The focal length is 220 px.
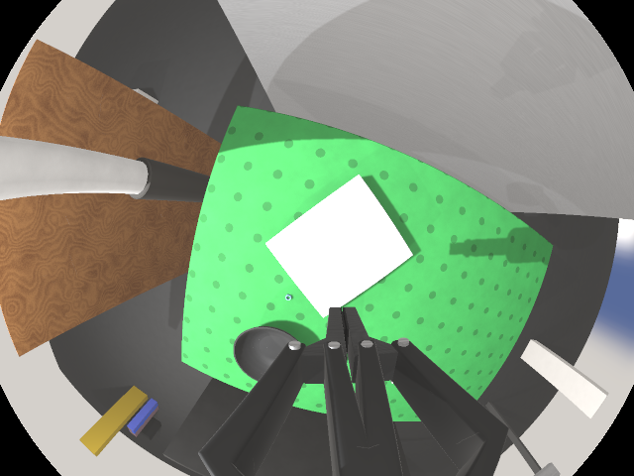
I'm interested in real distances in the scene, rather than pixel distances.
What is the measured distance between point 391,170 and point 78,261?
2.349ft

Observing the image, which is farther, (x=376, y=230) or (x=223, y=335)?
(x=223, y=335)

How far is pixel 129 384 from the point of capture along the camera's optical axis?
4.289ft

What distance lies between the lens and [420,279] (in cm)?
35.6

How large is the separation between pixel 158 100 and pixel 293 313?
1.625 m

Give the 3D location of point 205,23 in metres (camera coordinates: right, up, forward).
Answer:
(-0.847, 1.631, 0.906)

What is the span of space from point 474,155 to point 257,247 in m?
0.493

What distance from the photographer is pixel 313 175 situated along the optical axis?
13.49 inches

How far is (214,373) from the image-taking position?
39.8 centimetres

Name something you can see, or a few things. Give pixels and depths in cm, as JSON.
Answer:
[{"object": "bowl", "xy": [260, 349], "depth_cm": 37.9}, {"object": "box", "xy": [340, 247], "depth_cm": 31.7}]

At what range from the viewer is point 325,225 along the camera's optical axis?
0.314 m

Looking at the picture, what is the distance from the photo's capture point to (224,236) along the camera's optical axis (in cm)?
35.9

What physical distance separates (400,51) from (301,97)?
283 mm

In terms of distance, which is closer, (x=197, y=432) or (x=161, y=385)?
(x=197, y=432)

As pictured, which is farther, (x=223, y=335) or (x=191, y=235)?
(x=191, y=235)

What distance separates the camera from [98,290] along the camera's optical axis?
366 millimetres

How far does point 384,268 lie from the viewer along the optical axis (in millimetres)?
318

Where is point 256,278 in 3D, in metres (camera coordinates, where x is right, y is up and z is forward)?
(-0.107, -0.070, 0.366)
